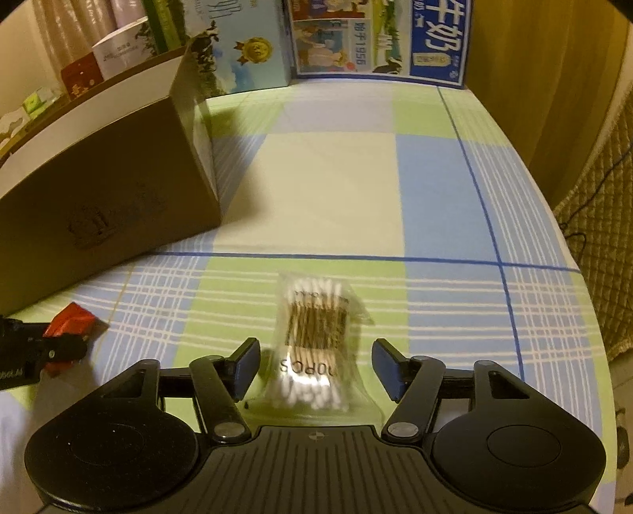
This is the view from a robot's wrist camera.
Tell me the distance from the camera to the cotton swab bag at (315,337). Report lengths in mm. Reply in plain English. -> Its depth is about 147 mm.
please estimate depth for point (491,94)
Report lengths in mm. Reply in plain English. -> Around 450 mm.
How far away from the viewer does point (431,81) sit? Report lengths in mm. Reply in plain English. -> Maybe 376 mm.
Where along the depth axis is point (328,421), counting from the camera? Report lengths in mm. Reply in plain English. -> 137 mm, roughly.
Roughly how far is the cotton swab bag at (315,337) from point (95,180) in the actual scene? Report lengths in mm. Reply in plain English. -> I'd say 178 mm.
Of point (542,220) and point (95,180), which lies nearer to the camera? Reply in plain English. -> That's point (95,180).
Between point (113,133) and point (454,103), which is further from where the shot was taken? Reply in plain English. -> point (454,103)
